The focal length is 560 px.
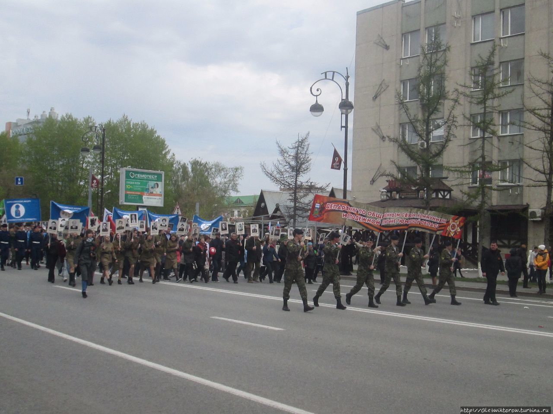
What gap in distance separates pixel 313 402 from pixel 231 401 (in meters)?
0.81

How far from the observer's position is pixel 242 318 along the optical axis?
10.9 meters

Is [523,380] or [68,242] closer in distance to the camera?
[523,380]

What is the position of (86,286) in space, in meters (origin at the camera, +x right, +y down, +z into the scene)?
(-4.66, 1.95, 13.73)

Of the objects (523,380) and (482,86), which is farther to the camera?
(482,86)

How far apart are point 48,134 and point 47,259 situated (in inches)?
1796

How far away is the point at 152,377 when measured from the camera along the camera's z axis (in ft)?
21.1

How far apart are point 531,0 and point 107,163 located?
44436mm

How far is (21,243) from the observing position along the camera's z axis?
75.6 ft

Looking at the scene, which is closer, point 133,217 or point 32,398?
point 32,398

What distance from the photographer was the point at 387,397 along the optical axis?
18.8ft

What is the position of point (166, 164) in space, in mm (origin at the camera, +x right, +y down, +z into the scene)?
(-12696, -4883, 65062)

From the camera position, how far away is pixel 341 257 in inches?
1009

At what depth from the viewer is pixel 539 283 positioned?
18.3m

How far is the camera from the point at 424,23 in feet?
125

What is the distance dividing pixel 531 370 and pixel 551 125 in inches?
678

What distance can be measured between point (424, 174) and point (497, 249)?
11.6 m

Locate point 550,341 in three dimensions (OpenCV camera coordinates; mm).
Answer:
(4492, 2209, 9211)

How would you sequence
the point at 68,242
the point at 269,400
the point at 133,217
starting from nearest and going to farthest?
the point at 269,400
the point at 68,242
the point at 133,217

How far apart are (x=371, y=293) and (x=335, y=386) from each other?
7393 millimetres

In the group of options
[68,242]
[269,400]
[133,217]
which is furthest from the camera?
[133,217]

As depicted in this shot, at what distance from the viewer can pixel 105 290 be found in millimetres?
15766

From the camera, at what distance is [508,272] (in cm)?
1761
